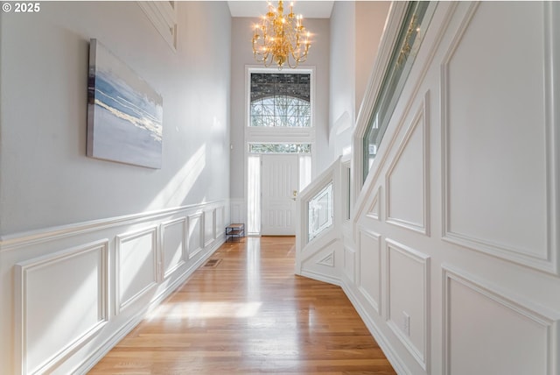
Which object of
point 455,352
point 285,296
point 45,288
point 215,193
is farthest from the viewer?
point 215,193

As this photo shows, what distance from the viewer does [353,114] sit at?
3.42m

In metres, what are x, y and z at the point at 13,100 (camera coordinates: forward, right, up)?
(1.25, -1.22, 0.40)

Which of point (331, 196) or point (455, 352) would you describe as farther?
point (331, 196)

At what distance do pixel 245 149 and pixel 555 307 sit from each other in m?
6.37

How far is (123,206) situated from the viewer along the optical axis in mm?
2109

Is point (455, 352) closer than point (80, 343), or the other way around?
point (455, 352)

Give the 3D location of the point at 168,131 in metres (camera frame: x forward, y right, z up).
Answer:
(2.94, -1.20, 0.60)

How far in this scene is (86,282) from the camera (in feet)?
5.66

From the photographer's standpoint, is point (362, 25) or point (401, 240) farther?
point (362, 25)

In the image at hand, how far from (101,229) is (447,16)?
2288 millimetres

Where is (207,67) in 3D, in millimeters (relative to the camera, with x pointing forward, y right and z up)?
(4613, -1223, 2023)

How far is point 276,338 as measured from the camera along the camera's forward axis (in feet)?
6.87

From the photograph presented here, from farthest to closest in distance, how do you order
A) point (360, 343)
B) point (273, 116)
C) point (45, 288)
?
point (273, 116), point (360, 343), point (45, 288)

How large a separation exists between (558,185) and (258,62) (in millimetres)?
6911

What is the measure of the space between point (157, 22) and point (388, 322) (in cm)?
330

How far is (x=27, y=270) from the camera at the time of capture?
50.8 inches

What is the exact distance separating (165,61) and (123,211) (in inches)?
67.0

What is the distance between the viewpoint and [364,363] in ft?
5.90

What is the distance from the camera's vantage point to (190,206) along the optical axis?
3.67 meters

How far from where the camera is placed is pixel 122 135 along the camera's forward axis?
201 centimetres

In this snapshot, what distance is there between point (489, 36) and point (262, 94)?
6458 millimetres

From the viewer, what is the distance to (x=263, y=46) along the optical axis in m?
4.59
